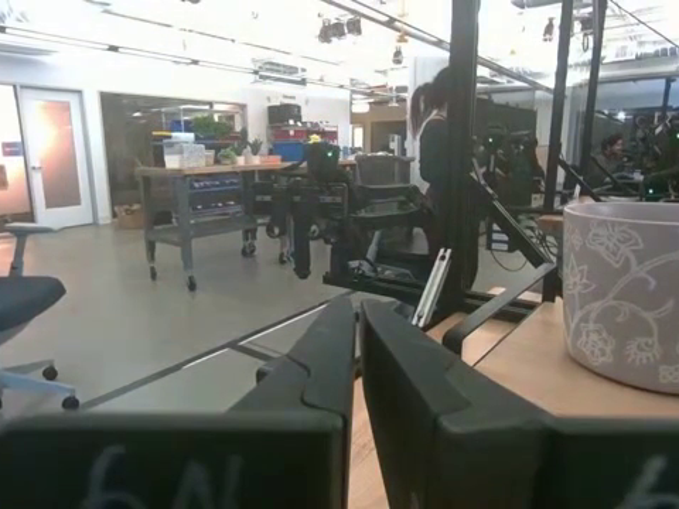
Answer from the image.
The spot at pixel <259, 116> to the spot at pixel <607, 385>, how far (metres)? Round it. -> around 5.3 m
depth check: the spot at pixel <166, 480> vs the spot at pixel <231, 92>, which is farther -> the spot at pixel <231, 92>
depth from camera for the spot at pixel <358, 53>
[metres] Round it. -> around 4.9 m
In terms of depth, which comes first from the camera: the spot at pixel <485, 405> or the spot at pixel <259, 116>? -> the spot at pixel <485, 405>
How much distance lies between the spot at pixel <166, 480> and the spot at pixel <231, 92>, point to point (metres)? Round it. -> around 5.6 m
